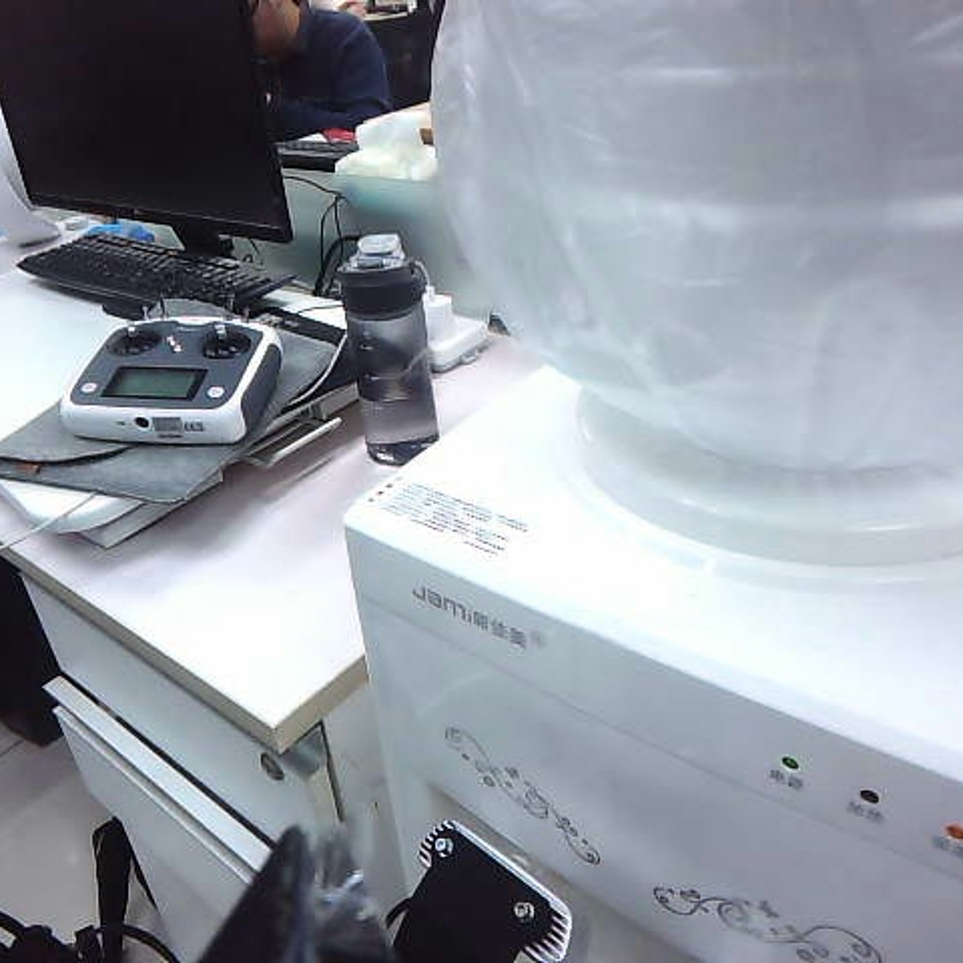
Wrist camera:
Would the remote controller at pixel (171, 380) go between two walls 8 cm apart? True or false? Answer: false
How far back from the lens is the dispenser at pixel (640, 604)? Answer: About 331 mm.
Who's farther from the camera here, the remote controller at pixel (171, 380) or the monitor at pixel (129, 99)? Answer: The monitor is the more distant one.
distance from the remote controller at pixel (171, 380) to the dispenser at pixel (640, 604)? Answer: I'd say 561 mm.
